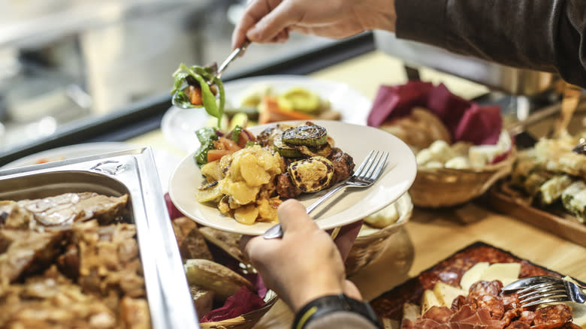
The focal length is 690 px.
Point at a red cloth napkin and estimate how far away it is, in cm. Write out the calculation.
Location: (442, 107)
Endpoints: (377, 96), (502, 126)
Apparent span = √((502 - 377)² + (126 - 96)²) = 129 px
Real span ≈ 20.1 cm
Depth = focal length × real span / apparent span = 690 × 20.1 / 129 = 107.5 cm
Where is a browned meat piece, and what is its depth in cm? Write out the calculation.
Location: (76, 208)
Endpoints: (19, 206), (125, 206)
Apparent span = 125 - 19 = 106 px
Real span ≈ 10.3 cm
Depth = focal length × real span / apparent span = 690 × 10.3 / 106 = 67.0 cm
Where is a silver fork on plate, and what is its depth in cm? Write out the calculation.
Location: (354, 180)
Endpoints: (265, 237), (387, 156)
Apparent span = √((387 - 265)² + (237 - 156)²) = 146 px
Real span ≈ 15.4 cm
Depth = focal length × real span / apparent span = 690 × 15.4 / 146 = 72.8 cm
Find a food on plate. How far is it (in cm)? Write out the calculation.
Location: (267, 168)
Endpoints: (198, 188), (350, 156)
Apparent span = √((350 - 198)² + (188 - 156)²) = 155 px
Real span ≈ 16.2 cm
Depth = focal length × real span / apparent span = 690 × 16.2 / 155 = 72.1 cm
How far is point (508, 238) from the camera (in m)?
0.934
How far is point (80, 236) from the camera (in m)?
0.613
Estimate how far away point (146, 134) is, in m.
1.307
